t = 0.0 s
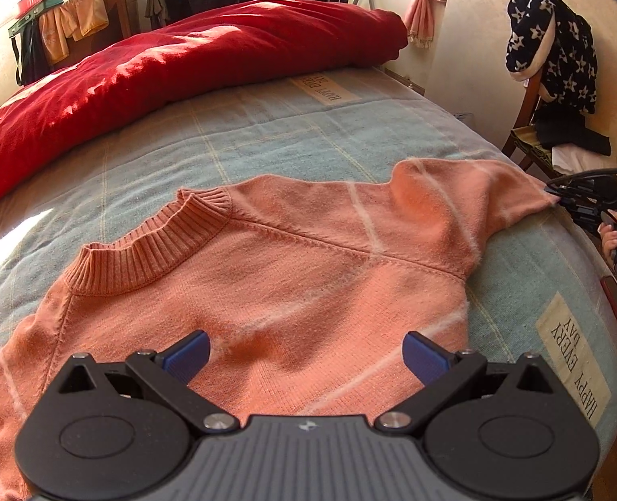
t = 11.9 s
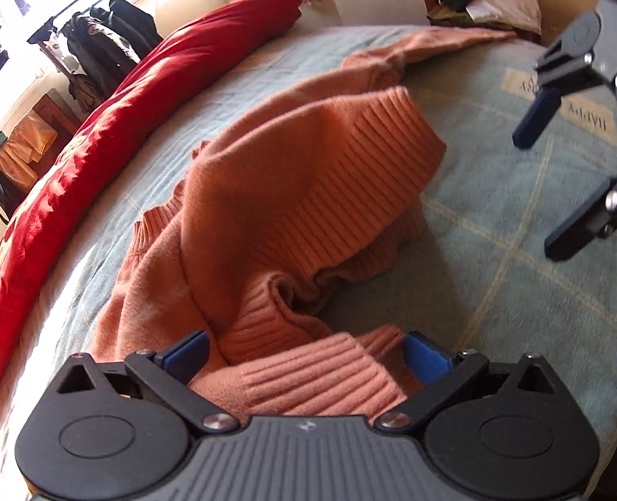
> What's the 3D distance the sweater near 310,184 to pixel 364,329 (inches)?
3.8 in.
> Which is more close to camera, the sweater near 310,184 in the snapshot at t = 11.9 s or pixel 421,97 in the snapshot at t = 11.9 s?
The sweater near 310,184 in the snapshot at t = 11.9 s.
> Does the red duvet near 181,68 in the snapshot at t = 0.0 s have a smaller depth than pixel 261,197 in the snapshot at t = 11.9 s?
No.
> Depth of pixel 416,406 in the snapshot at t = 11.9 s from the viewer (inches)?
2.5 in.
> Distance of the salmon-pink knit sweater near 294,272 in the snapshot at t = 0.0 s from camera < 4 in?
No.
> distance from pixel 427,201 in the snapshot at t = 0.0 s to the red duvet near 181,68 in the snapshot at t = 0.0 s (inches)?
17.5 in.
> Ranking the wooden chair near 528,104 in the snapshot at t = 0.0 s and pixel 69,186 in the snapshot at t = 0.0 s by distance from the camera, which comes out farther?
The wooden chair near 528,104 in the snapshot at t = 0.0 s.
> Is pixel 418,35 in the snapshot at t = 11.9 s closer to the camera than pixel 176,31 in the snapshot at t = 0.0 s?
Yes.
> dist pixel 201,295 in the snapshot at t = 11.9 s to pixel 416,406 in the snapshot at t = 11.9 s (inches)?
6.0 in.
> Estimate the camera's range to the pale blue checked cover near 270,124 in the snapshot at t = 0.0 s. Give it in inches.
16.4 in.
